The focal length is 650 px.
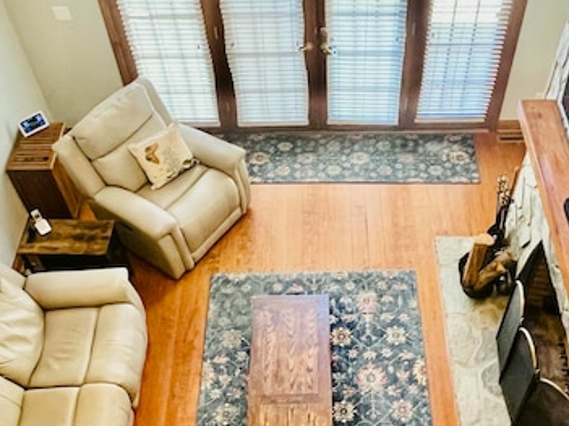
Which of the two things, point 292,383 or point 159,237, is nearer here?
point 292,383

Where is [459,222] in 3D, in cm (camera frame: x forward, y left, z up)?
(445, -123, -7)

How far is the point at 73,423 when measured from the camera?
10.6 ft

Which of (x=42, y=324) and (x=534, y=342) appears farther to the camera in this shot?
(x=42, y=324)

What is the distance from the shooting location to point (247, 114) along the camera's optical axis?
504 centimetres

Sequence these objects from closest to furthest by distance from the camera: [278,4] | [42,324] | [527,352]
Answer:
[527,352], [42,324], [278,4]

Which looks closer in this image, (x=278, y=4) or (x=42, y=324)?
(x=42, y=324)

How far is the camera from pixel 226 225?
175 inches

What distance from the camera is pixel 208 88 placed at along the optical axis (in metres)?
4.86

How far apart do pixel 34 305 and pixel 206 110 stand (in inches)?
79.8

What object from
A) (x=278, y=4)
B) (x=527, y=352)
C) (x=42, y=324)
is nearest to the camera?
(x=527, y=352)

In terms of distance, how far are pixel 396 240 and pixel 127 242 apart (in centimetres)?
179

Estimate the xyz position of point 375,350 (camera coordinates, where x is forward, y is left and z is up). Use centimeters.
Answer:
(382, -55, -83)

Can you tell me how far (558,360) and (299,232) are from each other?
1.99 metres

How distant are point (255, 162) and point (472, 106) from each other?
5.57ft

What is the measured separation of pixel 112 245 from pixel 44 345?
2.44ft

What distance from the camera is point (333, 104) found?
4941mm

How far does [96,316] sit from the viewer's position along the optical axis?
3648 mm

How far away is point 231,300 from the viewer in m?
4.14

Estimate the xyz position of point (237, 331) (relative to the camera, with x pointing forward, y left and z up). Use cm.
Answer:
(398, 29, -73)

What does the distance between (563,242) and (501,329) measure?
0.96m

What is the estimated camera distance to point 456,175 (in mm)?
4729

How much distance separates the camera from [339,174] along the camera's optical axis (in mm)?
4829
